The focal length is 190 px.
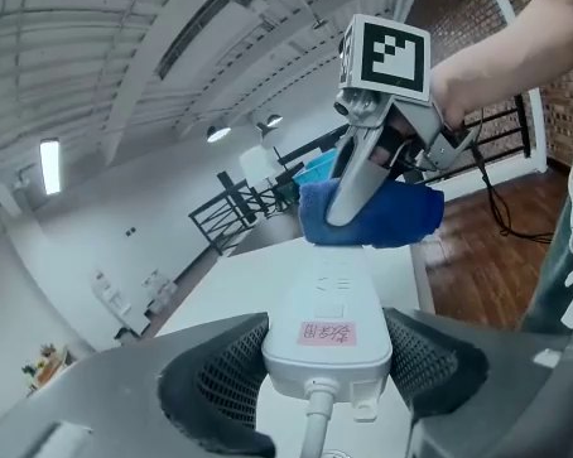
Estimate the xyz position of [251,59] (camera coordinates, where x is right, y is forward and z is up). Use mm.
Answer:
(-698, 2533, 2825)

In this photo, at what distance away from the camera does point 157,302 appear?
3057mm

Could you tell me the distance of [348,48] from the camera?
0.344ft

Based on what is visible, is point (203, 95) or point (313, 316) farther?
point (203, 95)

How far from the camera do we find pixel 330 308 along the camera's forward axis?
0.107m

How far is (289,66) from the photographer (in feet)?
11.869

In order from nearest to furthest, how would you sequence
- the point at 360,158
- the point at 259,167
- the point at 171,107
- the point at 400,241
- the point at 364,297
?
the point at 364,297, the point at 360,158, the point at 400,241, the point at 259,167, the point at 171,107

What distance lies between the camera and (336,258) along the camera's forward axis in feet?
0.505

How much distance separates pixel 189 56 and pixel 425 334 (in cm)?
296.7

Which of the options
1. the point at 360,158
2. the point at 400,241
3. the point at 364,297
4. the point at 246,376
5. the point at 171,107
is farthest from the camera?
the point at 171,107

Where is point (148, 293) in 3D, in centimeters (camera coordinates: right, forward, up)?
(-243.7, 302.0, -115.3)

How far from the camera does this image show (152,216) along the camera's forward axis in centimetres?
344.6

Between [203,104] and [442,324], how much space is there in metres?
4.463

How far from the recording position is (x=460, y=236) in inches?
39.01

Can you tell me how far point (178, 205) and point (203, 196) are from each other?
601mm

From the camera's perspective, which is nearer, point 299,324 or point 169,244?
point 299,324

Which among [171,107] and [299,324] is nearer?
[299,324]

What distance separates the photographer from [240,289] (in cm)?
56.2

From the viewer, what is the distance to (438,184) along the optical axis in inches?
56.18

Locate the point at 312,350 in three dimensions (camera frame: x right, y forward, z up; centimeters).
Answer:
(1.1, 8.3, -5.8)

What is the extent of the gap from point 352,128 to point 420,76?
0.311ft

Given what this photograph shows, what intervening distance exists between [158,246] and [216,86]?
10.591 ft

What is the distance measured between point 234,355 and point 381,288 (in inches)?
10.87
